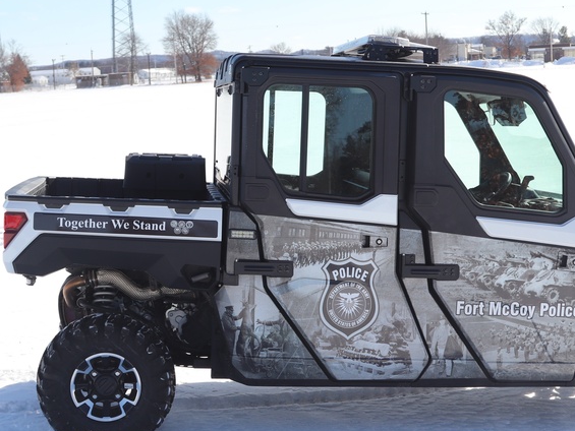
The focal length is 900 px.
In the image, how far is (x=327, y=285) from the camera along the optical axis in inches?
193

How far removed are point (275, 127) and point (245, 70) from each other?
336 mm

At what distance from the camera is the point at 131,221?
4892 millimetres

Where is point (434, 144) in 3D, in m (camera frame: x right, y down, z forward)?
(0.79, -0.38, 4.86)

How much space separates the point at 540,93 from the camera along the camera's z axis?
195 inches

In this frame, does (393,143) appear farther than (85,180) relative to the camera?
No

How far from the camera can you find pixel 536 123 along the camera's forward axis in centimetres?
496

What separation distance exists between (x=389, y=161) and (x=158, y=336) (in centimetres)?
160

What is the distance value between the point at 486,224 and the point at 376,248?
0.62 meters

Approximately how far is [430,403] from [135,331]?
199 cm

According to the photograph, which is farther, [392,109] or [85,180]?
[85,180]

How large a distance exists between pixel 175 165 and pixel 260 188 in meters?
1.06

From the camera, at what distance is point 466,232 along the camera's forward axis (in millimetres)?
4899

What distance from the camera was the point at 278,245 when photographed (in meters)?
4.87

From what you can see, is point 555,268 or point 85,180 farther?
point 85,180

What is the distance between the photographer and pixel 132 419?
497cm

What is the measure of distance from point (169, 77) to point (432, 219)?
64.6m

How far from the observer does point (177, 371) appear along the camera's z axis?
644 cm

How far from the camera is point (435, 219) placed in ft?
16.0

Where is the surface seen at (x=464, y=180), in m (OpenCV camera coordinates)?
(0.96, -0.19, 4.90)

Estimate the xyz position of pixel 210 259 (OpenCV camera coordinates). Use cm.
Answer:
(-42, 24, 488)
